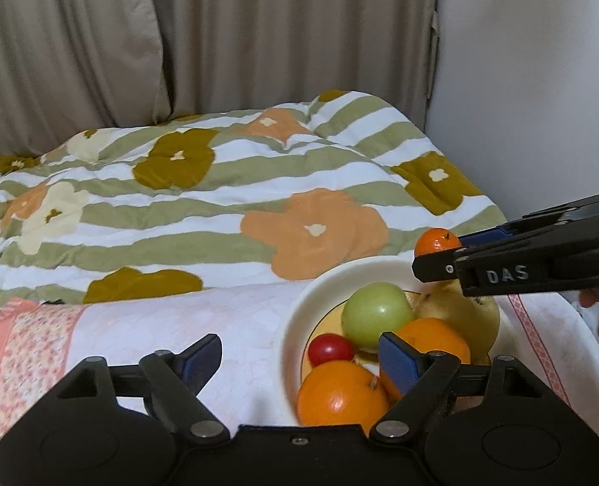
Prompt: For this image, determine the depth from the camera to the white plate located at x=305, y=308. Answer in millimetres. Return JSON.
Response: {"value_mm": 237}

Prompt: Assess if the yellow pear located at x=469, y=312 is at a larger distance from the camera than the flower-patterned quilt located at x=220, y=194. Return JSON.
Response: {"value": false}

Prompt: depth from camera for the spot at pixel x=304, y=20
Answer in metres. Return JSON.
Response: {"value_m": 0.936}

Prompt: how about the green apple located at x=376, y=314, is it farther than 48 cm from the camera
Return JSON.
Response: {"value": false}

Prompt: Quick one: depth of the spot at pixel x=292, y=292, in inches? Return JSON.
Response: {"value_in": 11.6}

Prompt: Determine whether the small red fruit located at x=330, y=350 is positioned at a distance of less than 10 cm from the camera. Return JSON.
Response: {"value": false}

